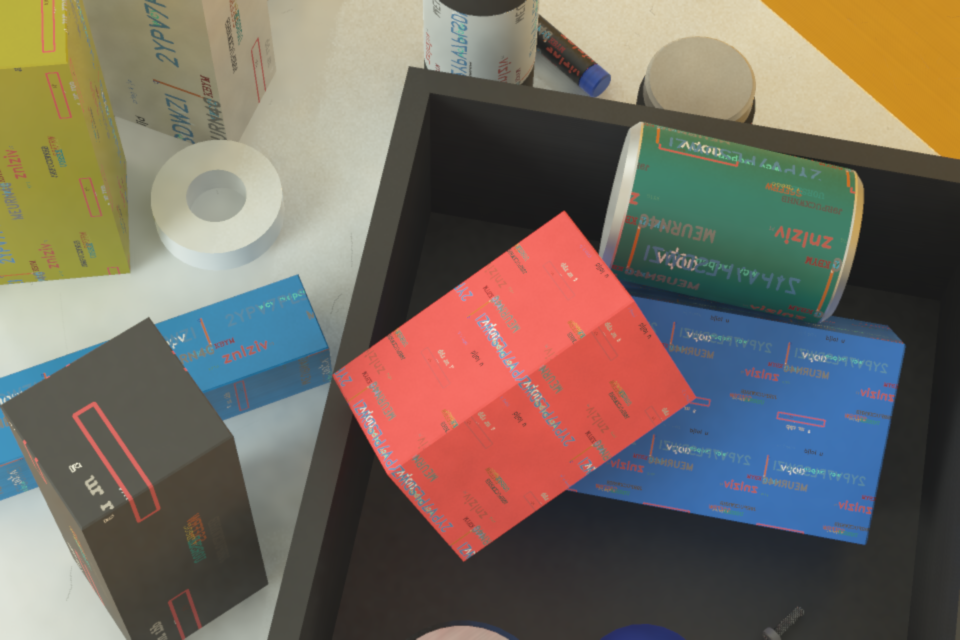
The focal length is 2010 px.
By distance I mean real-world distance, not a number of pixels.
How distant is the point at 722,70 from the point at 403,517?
0.901 ft

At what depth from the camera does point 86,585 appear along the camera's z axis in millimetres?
986

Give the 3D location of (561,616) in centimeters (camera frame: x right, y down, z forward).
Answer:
(4.0, 14.4, 98.0)

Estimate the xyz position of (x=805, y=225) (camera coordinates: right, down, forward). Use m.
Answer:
(0.147, -0.043, 0.907)

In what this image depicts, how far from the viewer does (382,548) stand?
0.994m

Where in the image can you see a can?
(732, 223)

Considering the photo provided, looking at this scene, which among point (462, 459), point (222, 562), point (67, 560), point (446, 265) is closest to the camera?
point (462, 459)

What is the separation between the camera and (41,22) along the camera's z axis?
2.933 ft

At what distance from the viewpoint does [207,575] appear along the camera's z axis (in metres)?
0.927

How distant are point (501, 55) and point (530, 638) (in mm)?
297

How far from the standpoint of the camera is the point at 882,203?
3.236 ft

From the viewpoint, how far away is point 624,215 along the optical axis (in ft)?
2.977

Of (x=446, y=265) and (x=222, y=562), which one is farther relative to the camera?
(x=446, y=265)

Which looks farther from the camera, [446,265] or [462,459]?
[446,265]

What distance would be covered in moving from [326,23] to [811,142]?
0.310 m

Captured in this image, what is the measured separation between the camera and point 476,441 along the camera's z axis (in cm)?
84.6

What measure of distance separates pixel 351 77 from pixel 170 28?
14.6cm

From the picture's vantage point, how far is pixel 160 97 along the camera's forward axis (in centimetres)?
106.7
